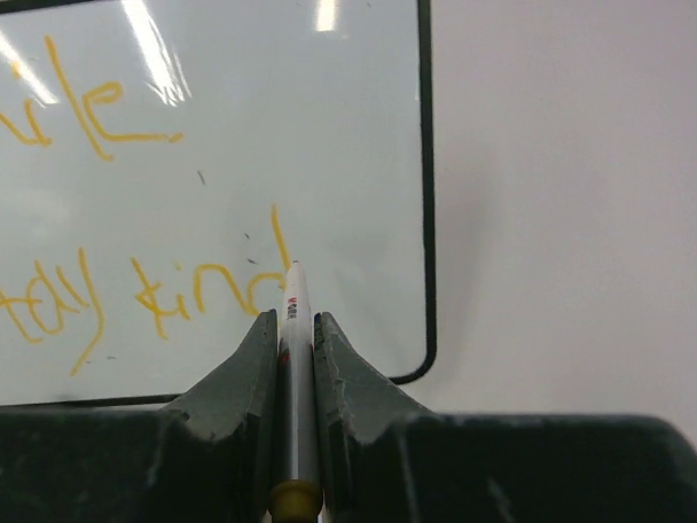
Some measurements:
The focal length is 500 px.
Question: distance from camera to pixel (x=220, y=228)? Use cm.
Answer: Pixel (x=220, y=228) sits about 26.1 centimeters away.

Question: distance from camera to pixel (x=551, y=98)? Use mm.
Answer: Estimated at 456 millimeters.

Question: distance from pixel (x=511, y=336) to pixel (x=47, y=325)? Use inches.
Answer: It comes to 11.4 inches.

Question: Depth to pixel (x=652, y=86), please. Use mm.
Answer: Approximately 464 millimeters.

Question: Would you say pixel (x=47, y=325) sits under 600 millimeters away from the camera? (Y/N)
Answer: Y

